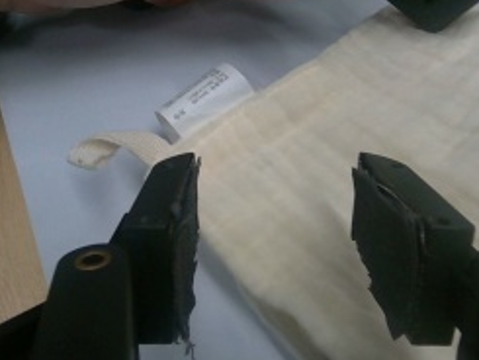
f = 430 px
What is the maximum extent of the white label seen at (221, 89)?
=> Approximately 35 mm.
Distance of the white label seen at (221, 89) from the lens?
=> Approximately 159 mm.
